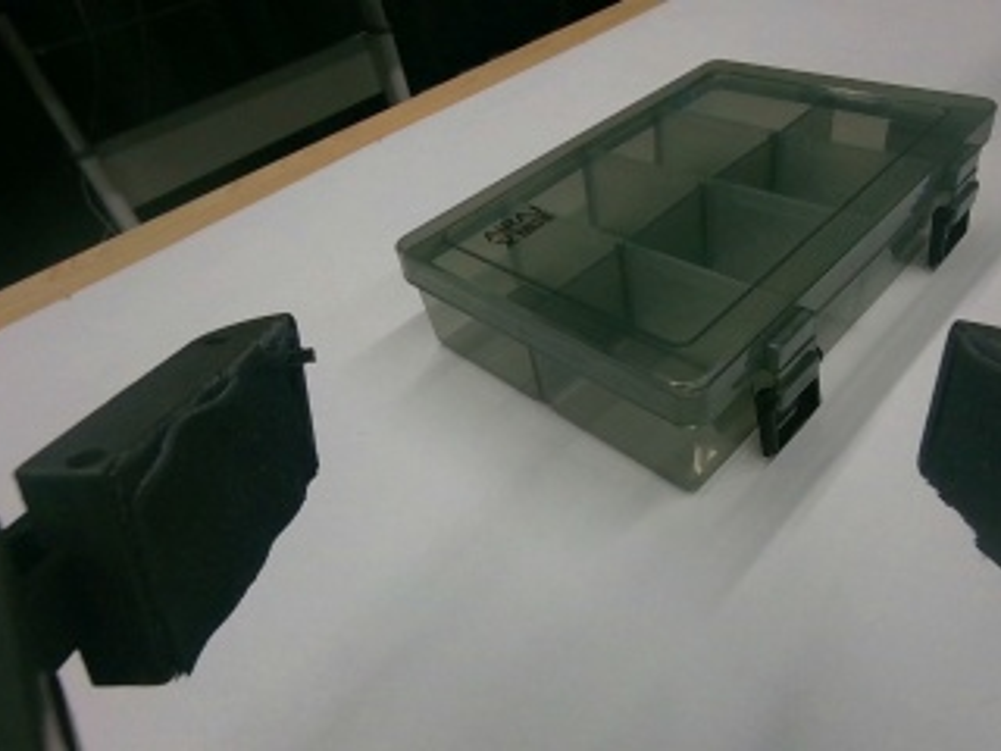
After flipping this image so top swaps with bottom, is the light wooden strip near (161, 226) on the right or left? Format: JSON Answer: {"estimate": "left"}
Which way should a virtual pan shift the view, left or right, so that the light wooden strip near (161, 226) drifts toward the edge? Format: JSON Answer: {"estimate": "right"}
